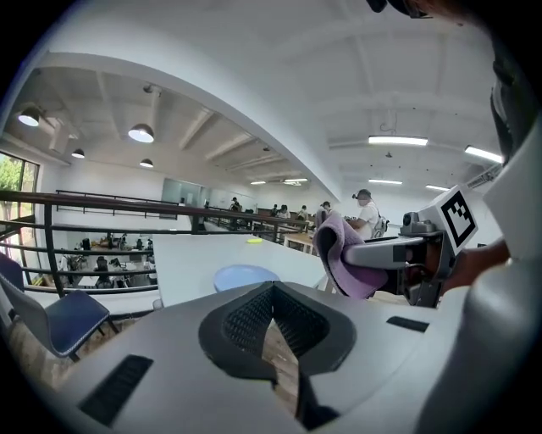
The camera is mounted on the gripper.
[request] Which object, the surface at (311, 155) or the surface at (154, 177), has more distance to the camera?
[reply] It's the surface at (154, 177).
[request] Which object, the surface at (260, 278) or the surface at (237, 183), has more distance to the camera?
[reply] It's the surface at (237, 183).
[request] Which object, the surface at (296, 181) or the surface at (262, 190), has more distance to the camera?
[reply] It's the surface at (262, 190).
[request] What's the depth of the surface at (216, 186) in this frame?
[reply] Roughly 691 centimetres.
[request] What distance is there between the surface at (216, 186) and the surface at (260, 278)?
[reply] Straight line: 743 centimetres.
